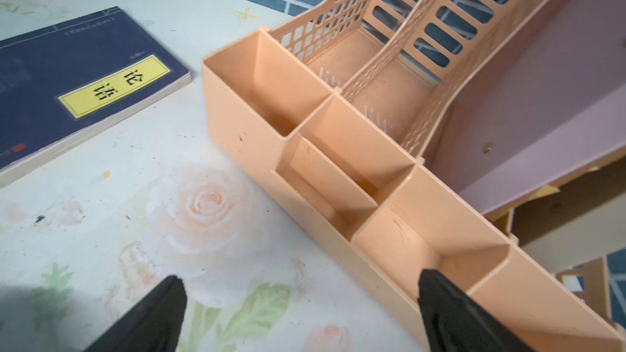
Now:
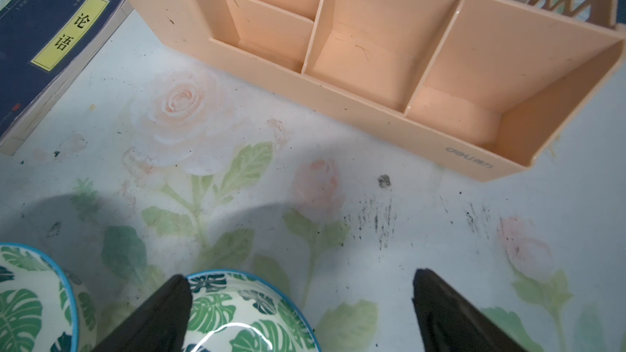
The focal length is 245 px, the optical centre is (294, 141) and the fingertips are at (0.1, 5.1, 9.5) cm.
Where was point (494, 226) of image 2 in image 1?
out of view
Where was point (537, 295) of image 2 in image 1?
out of view
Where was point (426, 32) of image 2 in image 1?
[463, 246]
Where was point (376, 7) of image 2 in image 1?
[428, 209]
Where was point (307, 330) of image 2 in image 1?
out of view
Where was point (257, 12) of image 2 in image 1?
[323, 166]
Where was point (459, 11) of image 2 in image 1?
[508, 261]
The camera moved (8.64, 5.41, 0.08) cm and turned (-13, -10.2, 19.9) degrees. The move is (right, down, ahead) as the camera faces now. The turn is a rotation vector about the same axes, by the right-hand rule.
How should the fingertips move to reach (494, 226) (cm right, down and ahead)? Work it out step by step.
In image 1: out of view, so can't triangulate
Estimated depth ~ 19.2 cm
Right of the camera ~ 15.7 cm
Down from the camera ~ 6.2 cm
Offset = (right, down, depth) - fingertips = (15.7, 6.2, 19.2) - (0.1, 5.1, 9.5) = (15.6, 1.1, 9.7) cm
Between the fingers? no
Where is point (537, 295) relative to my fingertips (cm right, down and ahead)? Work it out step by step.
In image 1: out of view, so can't triangulate
Estimated depth ~ 17.6 cm
Right of the camera ~ 17.6 cm
Down from the camera ~ 10.4 cm
Offset = (right, down, depth) - fingertips = (17.6, 10.4, 17.6) - (0.1, 5.1, 9.5) = (17.5, 5.3, 8.1) cm
Between the fingers? no
